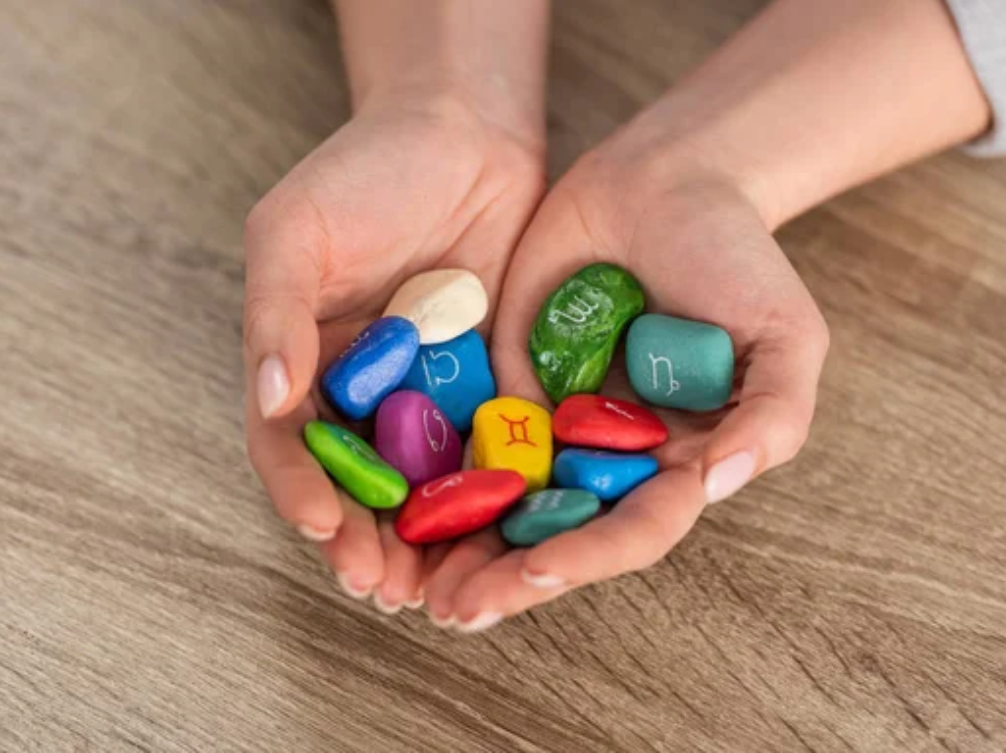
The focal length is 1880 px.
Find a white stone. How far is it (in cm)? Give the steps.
Position in the image: (440, 304)
Endpoints: (385, 310), (485, 301)
Size in pixels = √((485 − 385)² + (310 − 301)²) = 100 px
Real size ≈ 3.1 cm
Depth = focal length × real size / size in pixels = 1880 × 3.1 / 100 = 58.3 cm
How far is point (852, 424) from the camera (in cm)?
60.8
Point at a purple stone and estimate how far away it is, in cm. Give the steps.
Position in the image: (416, 438)
Endpoints: (387, 399), (446, 473)
Size in pixels = √((446 − 387)² + (473 − 399)²) = 95 px
Real size ≈ 2.7 cm
Depth = focal length × real size / size in pixels = 1880 × 2.7 / 95 = 53.4 cm
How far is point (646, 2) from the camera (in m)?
0.755
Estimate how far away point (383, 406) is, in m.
0.550
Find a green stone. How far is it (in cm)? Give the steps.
Position in the image: (583, 330)
Endpoints: (548, 395), (616, 267)
Size in pixels = √((616 − 548)² + (395 − 267)²) = 145 px
Real size ≈ 4.3 cm
Depth = focal length × real size / size in pixels = 1880 × 4.3 / 145 = 55.8 cm
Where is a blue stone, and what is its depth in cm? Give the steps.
Position in the image: (603, 471)
Endpoints: (553, 469), (657, 471)
Size in pixels = √((657 − 553)² + (471 − 469)²) = 104 px
Real size ≈ 2.9 cm
Depth = focal length × real size / size in pixels = 1880 × 2.9 / 104 = 52.4 cm
